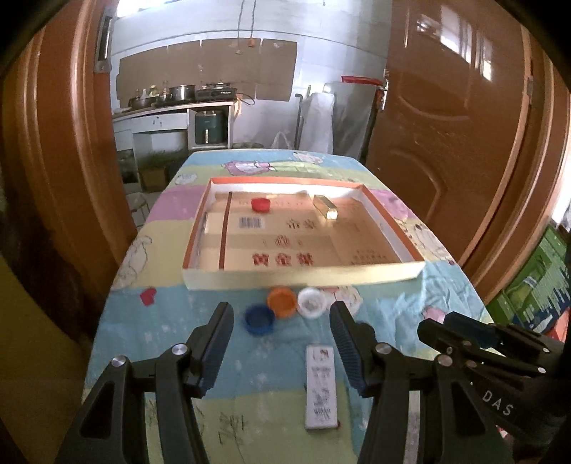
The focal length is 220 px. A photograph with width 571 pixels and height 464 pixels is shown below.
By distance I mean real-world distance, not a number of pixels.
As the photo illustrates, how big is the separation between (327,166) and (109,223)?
529 mm

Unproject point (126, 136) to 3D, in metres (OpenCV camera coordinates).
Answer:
(-1.277, -0.918, 1.268)

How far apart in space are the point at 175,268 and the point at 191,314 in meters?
0.07

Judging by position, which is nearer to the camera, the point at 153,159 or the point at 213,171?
the point at 213,171

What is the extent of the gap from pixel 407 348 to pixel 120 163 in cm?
220.2

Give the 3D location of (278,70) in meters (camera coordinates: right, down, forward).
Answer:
(-0.043, -1.660, 1.527)

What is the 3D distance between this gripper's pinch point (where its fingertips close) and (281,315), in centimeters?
8.2

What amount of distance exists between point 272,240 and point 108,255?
22.4cm

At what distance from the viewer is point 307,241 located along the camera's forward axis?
0.30 metres

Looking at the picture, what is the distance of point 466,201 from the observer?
0.48 m

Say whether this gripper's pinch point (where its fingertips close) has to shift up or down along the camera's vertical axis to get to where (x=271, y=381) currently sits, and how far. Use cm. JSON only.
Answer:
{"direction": "down", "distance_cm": 7.7}

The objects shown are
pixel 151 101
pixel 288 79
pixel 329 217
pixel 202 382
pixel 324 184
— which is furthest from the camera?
pixel 288 79

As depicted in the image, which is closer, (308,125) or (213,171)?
(213,171)

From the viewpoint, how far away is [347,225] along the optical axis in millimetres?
340

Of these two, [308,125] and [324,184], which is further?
[308,125]

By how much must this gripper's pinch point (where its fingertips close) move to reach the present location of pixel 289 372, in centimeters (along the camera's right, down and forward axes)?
(0.5, 7.3, 3.9)

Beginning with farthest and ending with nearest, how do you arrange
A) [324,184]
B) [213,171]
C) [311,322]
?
1. [213,171]
2. [324,184]
3. [311,322]

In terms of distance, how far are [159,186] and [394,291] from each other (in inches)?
76.38

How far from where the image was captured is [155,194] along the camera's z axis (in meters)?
1.62

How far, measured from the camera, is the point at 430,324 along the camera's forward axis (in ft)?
0.41

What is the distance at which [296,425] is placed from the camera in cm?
13.3

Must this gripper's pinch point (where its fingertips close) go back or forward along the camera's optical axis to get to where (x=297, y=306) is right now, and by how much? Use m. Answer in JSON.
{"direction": "forward", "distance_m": 0.083}

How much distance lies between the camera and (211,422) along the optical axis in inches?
4.94

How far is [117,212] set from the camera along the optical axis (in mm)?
228

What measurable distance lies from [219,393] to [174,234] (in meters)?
0.22

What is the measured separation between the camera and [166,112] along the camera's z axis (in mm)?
1241

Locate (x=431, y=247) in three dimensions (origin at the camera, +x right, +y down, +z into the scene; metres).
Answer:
(0.271, -0.004, 0.334)
